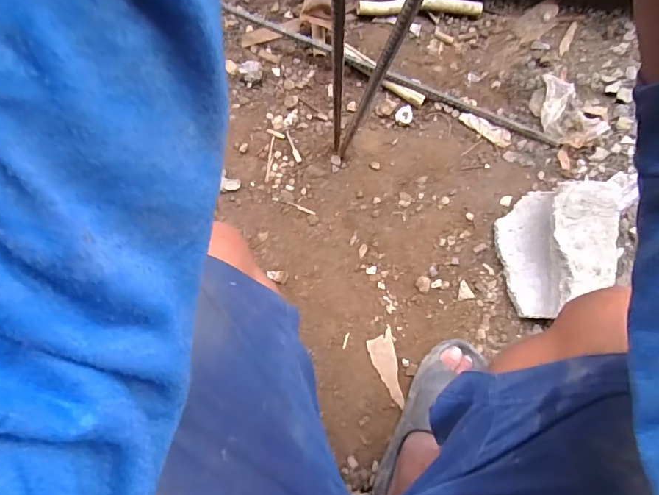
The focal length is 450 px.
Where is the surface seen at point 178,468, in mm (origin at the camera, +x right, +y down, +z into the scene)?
(-121, 177, 379)

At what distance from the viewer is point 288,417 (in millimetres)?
417

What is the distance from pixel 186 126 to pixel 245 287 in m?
0.344

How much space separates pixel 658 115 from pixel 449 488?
315mm

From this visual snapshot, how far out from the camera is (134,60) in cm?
9.8

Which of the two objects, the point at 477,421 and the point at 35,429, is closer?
the point at 35,429

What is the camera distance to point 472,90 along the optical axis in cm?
76.3

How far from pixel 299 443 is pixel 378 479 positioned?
319mm

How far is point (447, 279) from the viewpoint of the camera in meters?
0.729

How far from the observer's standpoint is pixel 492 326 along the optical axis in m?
0.724

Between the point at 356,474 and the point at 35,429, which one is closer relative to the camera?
the point at 35,429

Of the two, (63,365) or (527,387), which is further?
(527,387)

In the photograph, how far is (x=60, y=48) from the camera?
0.282 feet

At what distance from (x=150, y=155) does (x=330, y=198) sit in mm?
629

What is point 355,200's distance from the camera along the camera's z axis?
735mm

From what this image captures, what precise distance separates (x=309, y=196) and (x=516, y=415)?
0.480m

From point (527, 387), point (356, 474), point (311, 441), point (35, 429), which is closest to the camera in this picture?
point (35, 429)

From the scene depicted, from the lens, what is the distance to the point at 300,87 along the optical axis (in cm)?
74.9

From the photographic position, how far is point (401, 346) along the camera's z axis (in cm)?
72.2

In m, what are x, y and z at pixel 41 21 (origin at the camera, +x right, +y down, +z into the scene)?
(-0.054, -0.042, 0.082)

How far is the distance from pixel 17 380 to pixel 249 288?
0.348 metres

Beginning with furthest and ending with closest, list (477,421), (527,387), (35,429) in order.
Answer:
(477,421) > (527,387) > (35,429)

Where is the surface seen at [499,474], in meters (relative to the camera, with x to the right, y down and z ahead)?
(0.123, 0.164, 0.342)
